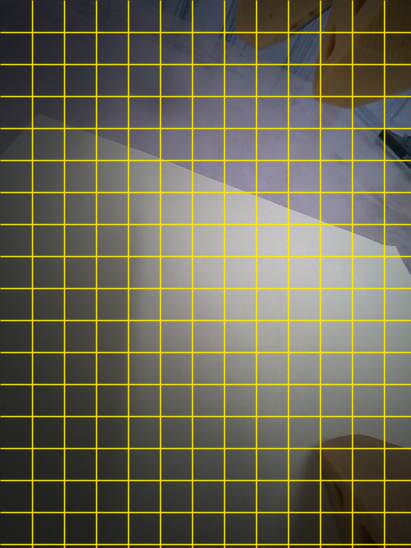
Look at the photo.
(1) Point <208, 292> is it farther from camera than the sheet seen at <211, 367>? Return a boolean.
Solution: True
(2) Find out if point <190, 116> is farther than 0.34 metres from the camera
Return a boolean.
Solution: False
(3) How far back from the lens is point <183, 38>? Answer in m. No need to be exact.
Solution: 0.41 metres.
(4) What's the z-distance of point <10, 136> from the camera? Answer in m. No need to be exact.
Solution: 0.13 metres.
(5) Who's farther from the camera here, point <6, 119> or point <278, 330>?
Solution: Point <6, 119>.
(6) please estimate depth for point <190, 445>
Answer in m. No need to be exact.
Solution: 0.08 metres.
